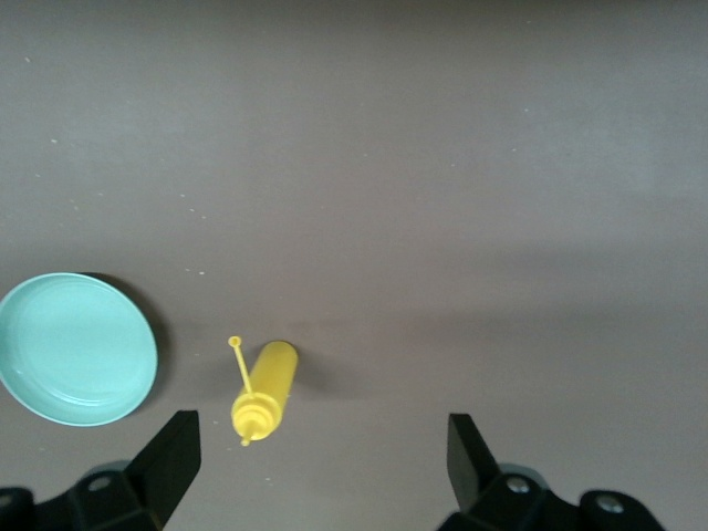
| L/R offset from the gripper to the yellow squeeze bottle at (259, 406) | 77 millimeters to the left |
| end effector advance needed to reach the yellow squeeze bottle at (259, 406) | 222 millimeters |
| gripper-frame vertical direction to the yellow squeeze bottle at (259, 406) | down |
